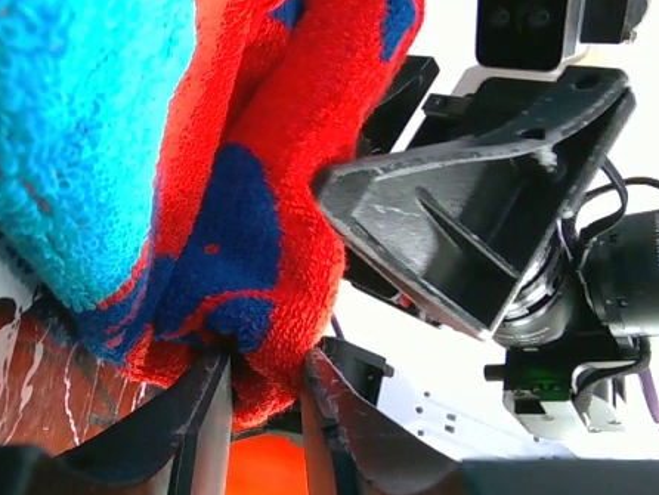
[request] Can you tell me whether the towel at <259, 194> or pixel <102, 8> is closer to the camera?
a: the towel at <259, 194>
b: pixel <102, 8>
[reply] b
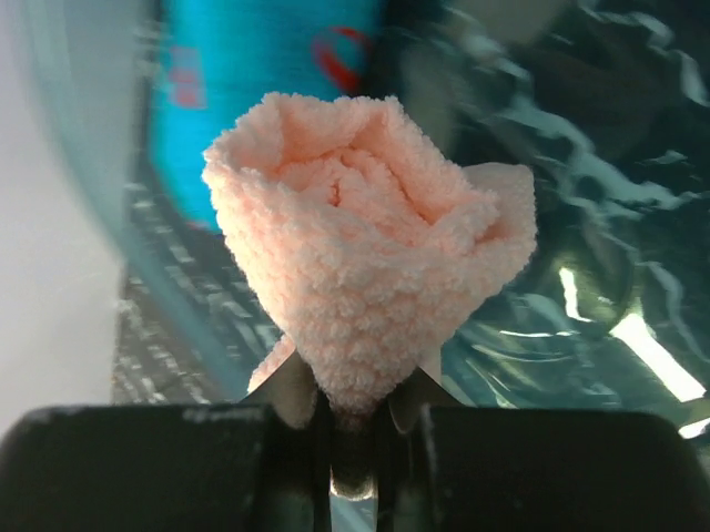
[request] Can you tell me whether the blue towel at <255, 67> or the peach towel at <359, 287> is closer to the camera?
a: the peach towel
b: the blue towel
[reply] a
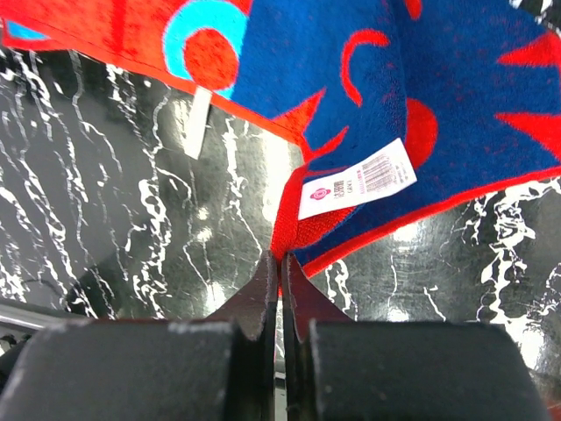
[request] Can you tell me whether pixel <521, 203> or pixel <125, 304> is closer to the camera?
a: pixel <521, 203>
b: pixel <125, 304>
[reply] a
